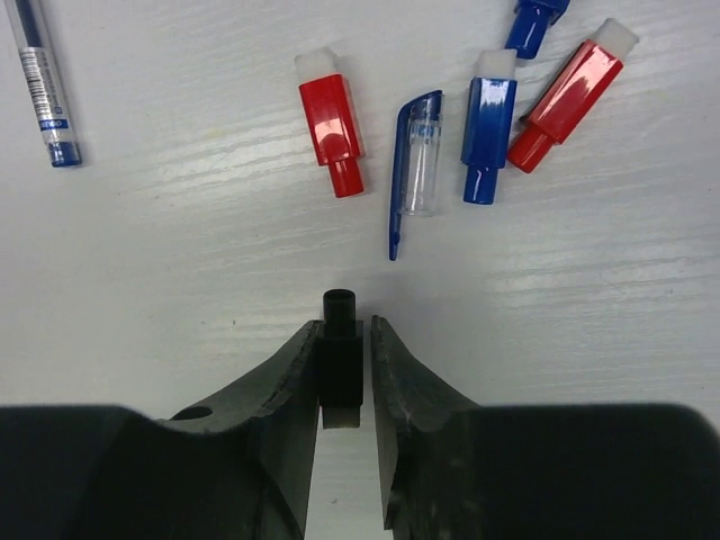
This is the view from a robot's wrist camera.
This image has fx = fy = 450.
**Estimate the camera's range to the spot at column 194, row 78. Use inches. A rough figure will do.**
approx. 6 in

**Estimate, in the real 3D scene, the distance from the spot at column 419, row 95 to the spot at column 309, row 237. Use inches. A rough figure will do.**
approx. 2 in

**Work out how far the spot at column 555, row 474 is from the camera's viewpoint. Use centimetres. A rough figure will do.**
approx. 3 cm

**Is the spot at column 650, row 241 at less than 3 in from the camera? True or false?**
false

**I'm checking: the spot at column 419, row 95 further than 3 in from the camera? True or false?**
true

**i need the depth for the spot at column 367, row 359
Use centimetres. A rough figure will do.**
approx. 15 cm

